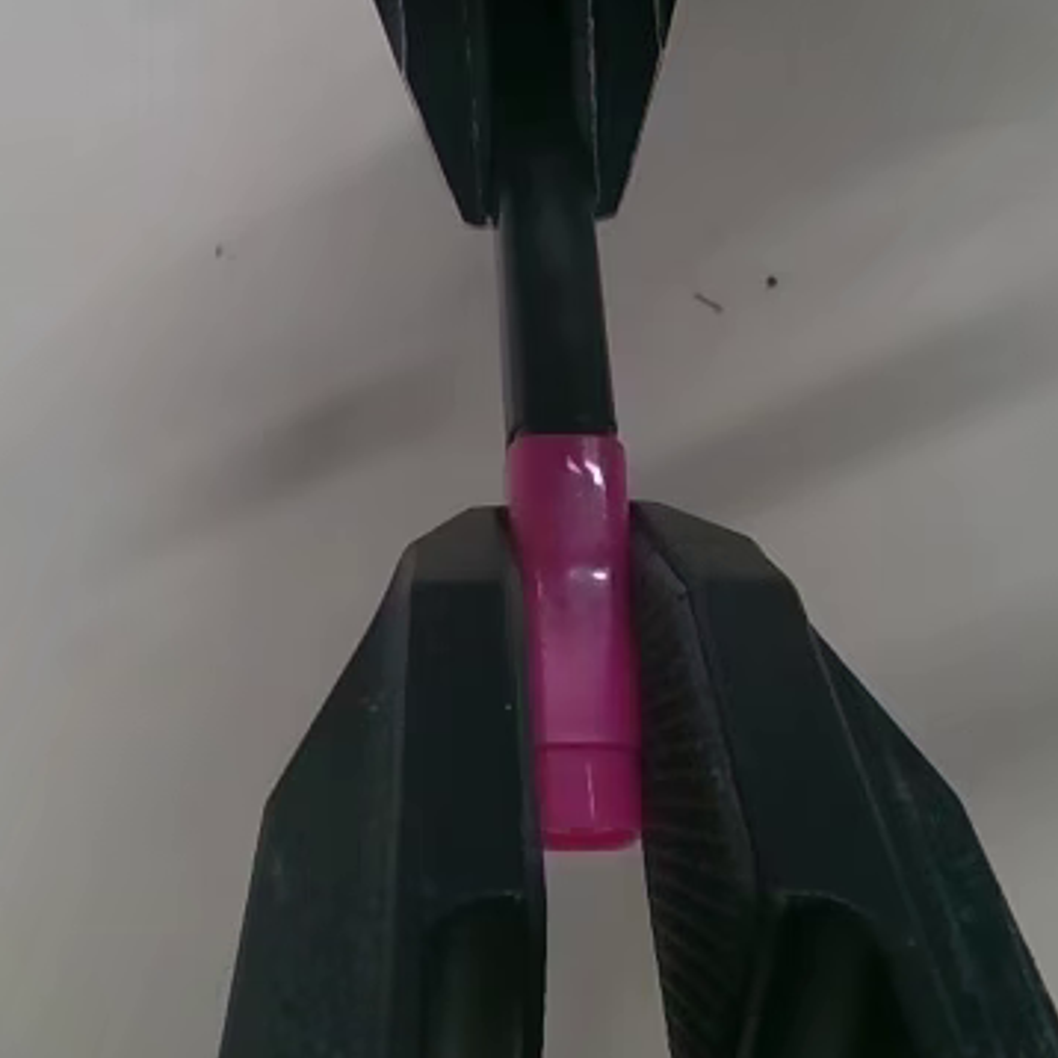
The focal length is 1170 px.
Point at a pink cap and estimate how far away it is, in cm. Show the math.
Location: (565, 477)
Endpoints: (565, 436), (586, 849)
Apparent size = √((586 - 565)² + (849 - 436)²) = 414 px
True size ≈ 3.3 cm
Depth = focal length × true size / apparent size = 1170 × 3.3 / 414 = 9.3 cm
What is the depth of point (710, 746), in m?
0.067
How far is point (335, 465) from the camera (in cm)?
20.9
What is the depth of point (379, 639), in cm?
7.7
